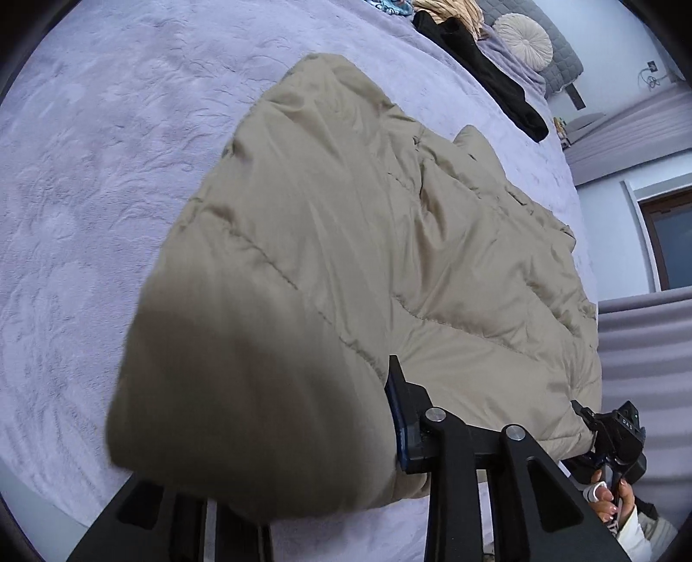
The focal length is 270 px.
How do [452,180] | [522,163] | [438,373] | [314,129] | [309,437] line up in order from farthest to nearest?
1. [522,163]
2. [452,180]
3. [438,373]
4. [314,129]
5. [309,437]

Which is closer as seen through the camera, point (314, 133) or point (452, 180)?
point (314, 133)

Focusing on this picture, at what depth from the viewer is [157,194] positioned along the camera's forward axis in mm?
122

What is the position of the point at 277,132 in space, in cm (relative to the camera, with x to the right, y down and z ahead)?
(-3.2, -7.3, 10.2)

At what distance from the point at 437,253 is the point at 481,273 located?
42 mm

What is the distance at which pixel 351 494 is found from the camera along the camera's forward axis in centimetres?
6.3

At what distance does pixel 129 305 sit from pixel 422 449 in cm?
14.2

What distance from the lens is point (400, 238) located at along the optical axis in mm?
138

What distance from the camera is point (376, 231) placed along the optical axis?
0.13 metres

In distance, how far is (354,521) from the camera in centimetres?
13.1

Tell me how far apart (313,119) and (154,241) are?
0.11 meters

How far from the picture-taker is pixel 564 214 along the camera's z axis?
1.678ft

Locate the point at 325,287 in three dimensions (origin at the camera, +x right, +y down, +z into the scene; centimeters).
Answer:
(-0.7, -0.3, 8.9)

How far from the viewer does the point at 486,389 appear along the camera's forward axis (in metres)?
0.15

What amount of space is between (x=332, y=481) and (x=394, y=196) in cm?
13.5

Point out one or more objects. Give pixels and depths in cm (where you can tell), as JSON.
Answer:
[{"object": "purple bedspread", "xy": [108, 172]}, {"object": "beige puffer jacket", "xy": [368, 241], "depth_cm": 11.3}, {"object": "round cream cushion", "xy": [523, 41]}, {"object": "black garment", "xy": [480, 65]}]

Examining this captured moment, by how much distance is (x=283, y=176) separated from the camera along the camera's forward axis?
9.5 cm

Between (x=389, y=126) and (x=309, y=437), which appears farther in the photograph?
(x=389, y=126)
